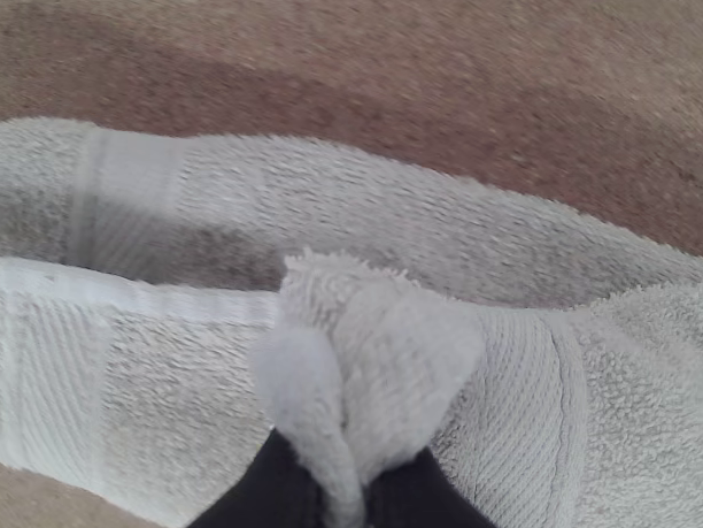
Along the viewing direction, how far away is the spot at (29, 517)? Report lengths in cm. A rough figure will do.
Maybe 16 cm.
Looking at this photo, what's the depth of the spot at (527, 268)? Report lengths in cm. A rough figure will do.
I'd estimate 16 cm.
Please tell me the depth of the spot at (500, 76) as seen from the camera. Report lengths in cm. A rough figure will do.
16 cm from the camera.
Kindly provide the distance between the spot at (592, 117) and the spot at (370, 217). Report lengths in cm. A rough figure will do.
approx 7 cm
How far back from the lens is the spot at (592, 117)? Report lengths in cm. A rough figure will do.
The spot at (592, 117) sits about 16 cm away.
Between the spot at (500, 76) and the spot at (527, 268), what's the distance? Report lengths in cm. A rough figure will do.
It's about 5 cm.
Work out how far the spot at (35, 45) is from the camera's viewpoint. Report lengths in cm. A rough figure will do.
It's about 16 cm away.
